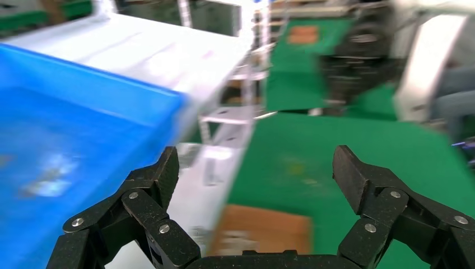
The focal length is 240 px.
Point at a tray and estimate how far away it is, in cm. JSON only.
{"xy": [67, 162], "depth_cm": 33.3}
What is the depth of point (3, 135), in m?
0.358
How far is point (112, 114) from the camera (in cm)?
41.6
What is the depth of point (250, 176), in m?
0.655
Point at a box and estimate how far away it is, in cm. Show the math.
Location: (269, 230)
Edges: (215, 230), (310, 228)
Span in the image = √((310 − 215)² + (230 − 228)²) = 95 px
Actual span ≈ 20.3 cm
Depth = focal length × actual span ÷ span in the image = 240 × 20.3 ÷ 95 = 51.3 cm
